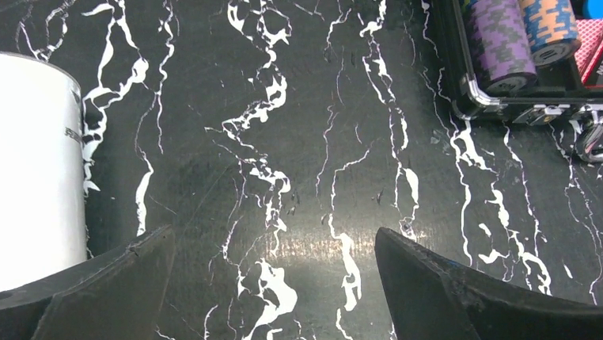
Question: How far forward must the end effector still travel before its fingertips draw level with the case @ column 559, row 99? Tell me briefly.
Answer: Approx. 12.8cm.

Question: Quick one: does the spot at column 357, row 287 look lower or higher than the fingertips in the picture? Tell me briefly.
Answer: In the picture, the spot at column 357, row 287 appears lower than the fingertips.

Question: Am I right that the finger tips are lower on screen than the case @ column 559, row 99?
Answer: Yes.

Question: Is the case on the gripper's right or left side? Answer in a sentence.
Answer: Pretty sure it's right.

